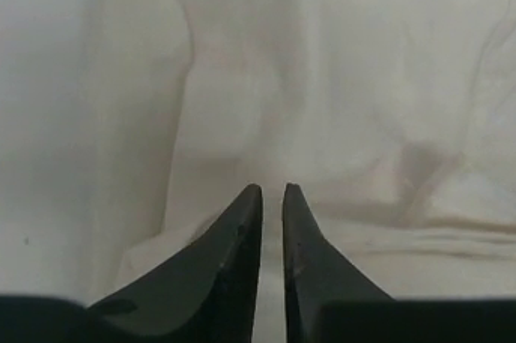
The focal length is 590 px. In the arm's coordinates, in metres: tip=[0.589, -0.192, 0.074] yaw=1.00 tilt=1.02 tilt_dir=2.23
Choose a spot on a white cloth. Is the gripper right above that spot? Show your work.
White cloth: pixel (348, 11)
Going straight down, the gripper lands at: (207, 188)
Gap right in the image: about 0.052 m
Gap up in the image: about 0.063 m
Image right, in the arm's axes = (cos(yaw), sin(yaw)) = (cos(1.00), sin(1.00)) = (0.540, 0.841)
Image up, in the arm's axes = (-sin(yaw), cos(yaw)) = (-0.841, 0.540)
Move = gap right * image right + gap up * image up = 0.052 * (0.540, 0.841) + 0.063 * (-0.841, 0.540) = (-0.025, 0.078) m
New position = tip + move = (0.589, -0.192) + (-0.025, 0.078) = (0.564, -0.114) m
Distance to move = sqrt((-0.025)^2 + 0.078^2) = 0.082 m
Lined up (within 0.02 m)? 0.082 >= 0.02, so no
